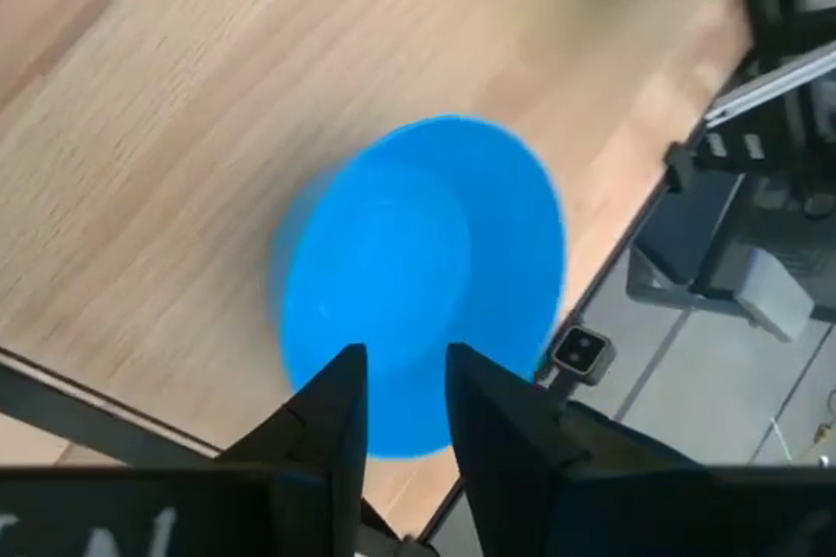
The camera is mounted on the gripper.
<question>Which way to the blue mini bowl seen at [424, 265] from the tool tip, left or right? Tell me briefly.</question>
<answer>Right, as far as I can tell.</answer>
